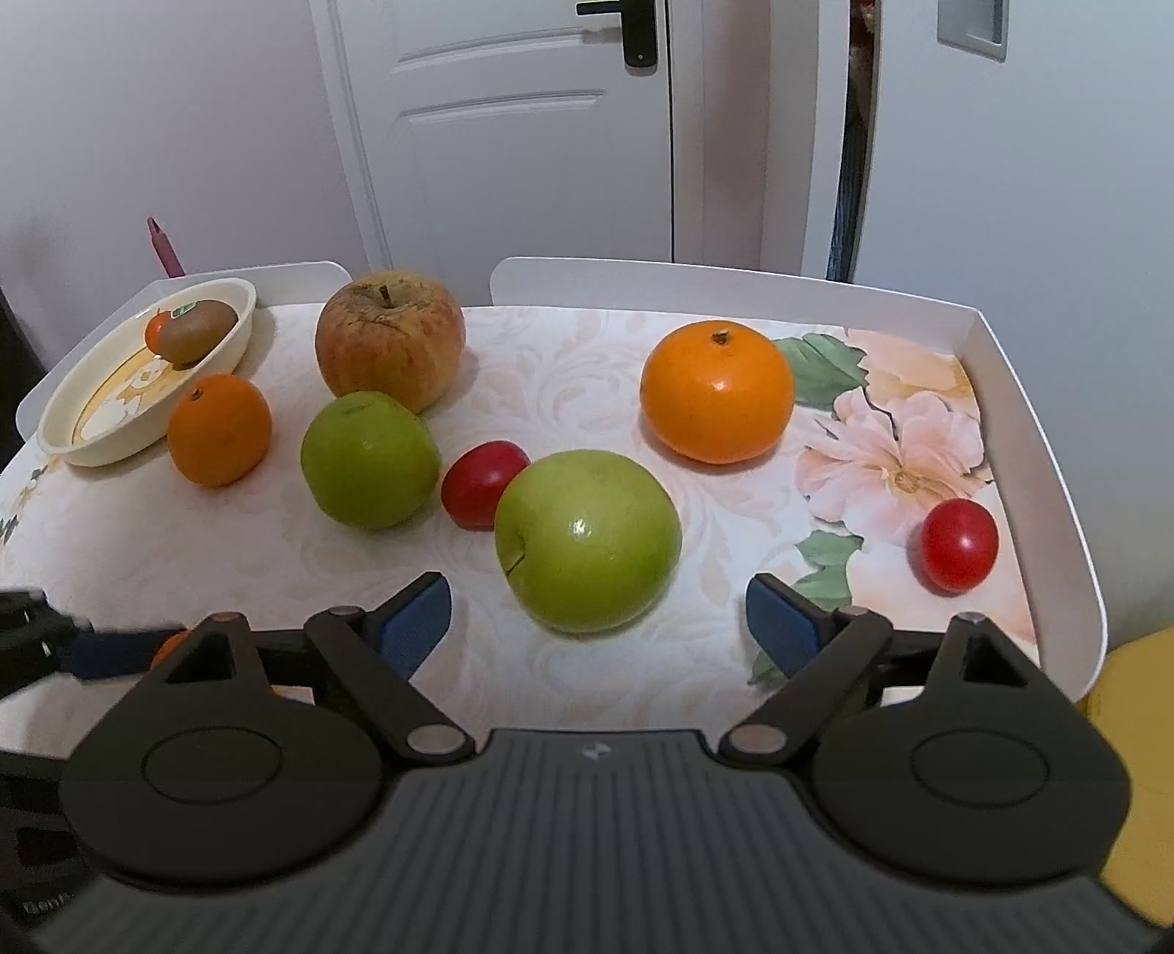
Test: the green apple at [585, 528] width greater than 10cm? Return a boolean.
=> false
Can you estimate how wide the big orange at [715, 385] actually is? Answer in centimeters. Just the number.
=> 6.0
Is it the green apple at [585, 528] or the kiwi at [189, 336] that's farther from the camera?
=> kiwi
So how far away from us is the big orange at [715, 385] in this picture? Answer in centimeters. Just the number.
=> 19.3
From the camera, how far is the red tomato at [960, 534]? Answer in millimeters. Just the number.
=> 154
